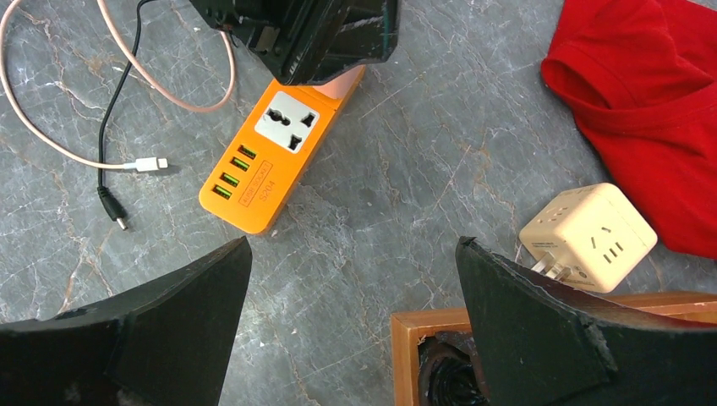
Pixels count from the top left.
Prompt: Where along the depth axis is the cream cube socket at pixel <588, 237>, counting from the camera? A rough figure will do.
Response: 0.24 m

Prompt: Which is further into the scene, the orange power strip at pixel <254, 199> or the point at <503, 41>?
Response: the point at <503, 41>

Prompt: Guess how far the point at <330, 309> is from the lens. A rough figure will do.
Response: 0.27 m

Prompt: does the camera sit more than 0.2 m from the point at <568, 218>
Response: yep

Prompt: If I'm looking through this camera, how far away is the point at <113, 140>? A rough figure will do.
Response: 0.26 m

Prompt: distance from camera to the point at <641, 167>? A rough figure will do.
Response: 0.28 m

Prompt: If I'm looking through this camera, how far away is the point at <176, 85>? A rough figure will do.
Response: 0.27 m

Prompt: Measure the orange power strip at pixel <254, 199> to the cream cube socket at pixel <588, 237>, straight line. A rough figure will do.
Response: 0.22 m

